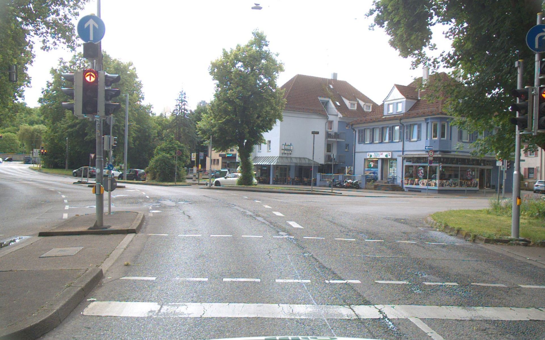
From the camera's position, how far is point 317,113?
5799 centimetres

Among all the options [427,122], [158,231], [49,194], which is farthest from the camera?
[427,122]

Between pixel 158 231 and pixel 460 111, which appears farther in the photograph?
pixel 460 111

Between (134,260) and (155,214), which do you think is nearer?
(134,260)

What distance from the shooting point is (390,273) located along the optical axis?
689cm

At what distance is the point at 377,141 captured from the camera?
5169 centimetres

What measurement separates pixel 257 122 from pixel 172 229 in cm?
2648

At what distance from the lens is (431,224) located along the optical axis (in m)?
14.6

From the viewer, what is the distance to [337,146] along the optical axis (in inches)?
2393

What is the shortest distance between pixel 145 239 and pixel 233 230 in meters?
2.30

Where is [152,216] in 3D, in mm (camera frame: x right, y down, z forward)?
(-3842, 1447, 14158)

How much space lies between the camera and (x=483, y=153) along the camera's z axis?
50.4ft

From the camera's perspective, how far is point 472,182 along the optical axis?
4551 centimetres

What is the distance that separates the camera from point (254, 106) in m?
37.6

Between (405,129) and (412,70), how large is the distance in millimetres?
29999

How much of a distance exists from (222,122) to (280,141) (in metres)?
18.7

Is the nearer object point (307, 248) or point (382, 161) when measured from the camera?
point (307, 248)

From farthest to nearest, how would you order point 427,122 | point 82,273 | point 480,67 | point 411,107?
1. point 411,107
2. point 427,122
3. point 480,67
4. point 82,273

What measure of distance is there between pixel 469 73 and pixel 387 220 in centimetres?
683

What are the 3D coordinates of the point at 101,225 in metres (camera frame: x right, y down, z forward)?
(-3.94, 1.24, 10.30)

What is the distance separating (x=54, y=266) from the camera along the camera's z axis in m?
6.82

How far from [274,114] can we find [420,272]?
2760 centimetres

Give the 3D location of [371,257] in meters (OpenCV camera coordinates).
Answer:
(1.68, 1.54, 8.15)
